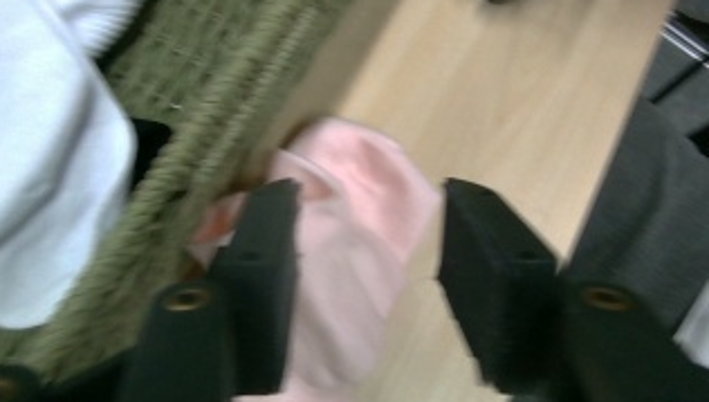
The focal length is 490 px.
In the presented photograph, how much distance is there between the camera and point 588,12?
0.316 metres

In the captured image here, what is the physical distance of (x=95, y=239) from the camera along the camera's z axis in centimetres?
18.2

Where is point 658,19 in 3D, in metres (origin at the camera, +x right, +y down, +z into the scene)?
(0.203, -0.122, 0.334)

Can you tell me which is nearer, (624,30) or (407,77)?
(407,77)

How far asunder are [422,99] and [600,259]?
0.728 feet

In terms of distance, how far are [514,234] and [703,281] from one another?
39.3 centimetres

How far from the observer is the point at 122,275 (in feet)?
0.367

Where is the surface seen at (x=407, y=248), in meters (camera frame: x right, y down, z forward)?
(0.026, 0.024, 0.251)

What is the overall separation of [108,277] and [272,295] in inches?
2.07

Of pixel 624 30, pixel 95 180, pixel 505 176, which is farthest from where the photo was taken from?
pixel 624 30

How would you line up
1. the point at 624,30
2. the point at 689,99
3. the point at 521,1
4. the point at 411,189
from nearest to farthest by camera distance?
1. the point at 411,189
2. the point at 521,1
3. the point at 624,30
4. the point at 689,99

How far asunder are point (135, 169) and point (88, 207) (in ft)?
0.081

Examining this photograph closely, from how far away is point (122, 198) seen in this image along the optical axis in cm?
18.9

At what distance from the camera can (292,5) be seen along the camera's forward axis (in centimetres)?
12.6

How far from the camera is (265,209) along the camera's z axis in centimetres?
9.3

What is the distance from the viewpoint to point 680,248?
392 mm

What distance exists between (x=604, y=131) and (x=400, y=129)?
0.438 ft

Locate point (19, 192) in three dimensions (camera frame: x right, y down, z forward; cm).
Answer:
(-11.9, -0.3, 16.4)

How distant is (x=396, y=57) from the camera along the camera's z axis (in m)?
0.269

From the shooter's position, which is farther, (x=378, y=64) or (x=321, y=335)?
(x=378, y=64)

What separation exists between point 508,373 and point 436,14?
24.4 centimetres

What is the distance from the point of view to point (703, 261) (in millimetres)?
392

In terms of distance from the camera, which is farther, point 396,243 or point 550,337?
point 396,243
